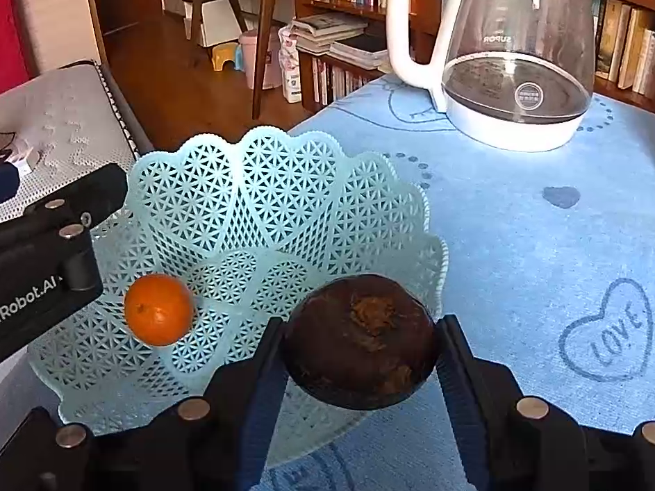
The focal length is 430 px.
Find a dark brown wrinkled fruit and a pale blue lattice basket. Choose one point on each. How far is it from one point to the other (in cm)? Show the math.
Dark brown wrinkled fruit: at (360, 341), depth ≈ 10.5 cm
Pale blue lattice basket: at (256, 221), depth ≈ 27.1 cm
Offset across the image ≈ 7.4 cm
Depth offset = 27.1 - 10.5 = 16.6 cm
Straight-line distance = √(offset across the image² + depth offset²) = √(7.4² + 16.6²) = 18.2 cm
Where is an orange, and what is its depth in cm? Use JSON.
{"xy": [156, 303], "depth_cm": 19.0}
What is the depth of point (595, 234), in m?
0.273
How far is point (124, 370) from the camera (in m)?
0.185
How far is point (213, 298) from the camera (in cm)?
23.4
